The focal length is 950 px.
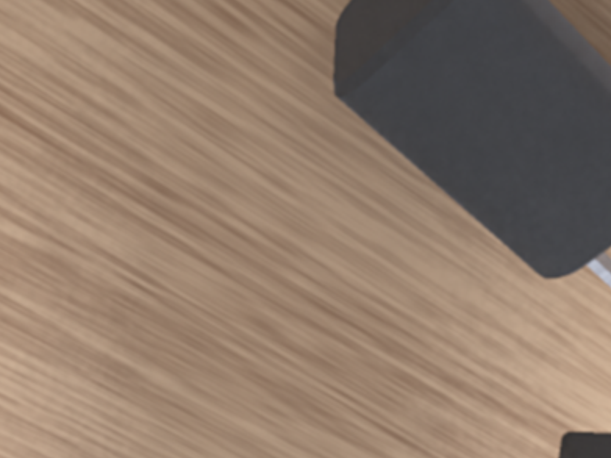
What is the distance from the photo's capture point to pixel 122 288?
0.569 ft

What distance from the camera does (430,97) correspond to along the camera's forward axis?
0.12 metres

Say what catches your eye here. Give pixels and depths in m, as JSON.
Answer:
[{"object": "plug", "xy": [508, 107], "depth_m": 0.117}]

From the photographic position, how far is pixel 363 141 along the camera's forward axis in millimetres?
154

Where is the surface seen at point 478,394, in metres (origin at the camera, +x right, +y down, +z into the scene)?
(0.034, 0.033, 0.185)

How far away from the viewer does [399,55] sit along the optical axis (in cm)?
11.4

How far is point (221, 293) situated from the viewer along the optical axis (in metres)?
0.17

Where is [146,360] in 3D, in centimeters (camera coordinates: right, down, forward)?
(-3.0, 2.5, 18.3)

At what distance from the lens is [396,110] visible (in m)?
0.12

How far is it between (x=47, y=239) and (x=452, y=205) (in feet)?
0.23

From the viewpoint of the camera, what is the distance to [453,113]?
11.8 centimetres

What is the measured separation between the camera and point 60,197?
0.534ft
